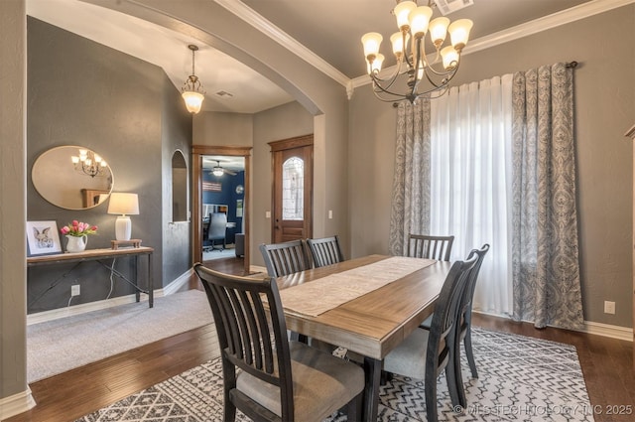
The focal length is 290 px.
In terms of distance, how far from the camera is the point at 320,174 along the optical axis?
402 cm

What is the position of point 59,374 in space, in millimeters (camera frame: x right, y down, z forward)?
(-1810, 1146, 2059)

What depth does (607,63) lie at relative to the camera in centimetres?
269

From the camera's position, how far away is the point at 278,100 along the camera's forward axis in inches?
199

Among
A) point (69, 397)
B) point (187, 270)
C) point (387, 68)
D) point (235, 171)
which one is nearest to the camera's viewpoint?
point (69, 397)

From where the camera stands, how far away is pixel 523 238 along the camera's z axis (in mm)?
2973

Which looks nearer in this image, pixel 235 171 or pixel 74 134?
pixel 74 134

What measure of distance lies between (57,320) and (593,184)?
546 centimetres

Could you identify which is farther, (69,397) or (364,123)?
(364,123)

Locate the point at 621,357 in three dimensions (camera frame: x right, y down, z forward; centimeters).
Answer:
(237, 114, 229)

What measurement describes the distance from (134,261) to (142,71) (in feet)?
8.03

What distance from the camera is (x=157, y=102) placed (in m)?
3.97

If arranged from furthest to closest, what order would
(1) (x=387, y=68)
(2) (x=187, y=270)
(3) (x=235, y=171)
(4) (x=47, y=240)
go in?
(3) (x=235, y=171)
(2) (x=187, y=270)
(1) (x=387, y=68)
(4) (x=47, y=240)

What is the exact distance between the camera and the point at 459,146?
339 cm

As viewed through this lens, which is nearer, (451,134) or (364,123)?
(451,134)

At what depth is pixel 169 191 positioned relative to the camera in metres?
4.39

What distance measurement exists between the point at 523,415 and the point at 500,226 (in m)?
1.94

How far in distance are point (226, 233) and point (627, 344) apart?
8.78 metres

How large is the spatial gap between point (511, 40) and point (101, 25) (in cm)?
433

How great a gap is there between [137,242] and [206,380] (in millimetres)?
2159

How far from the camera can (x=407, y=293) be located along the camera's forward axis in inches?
62.9

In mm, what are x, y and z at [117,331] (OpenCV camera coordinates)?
(-1907, 1145, 2805)

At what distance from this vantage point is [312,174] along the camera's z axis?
15.9 feet
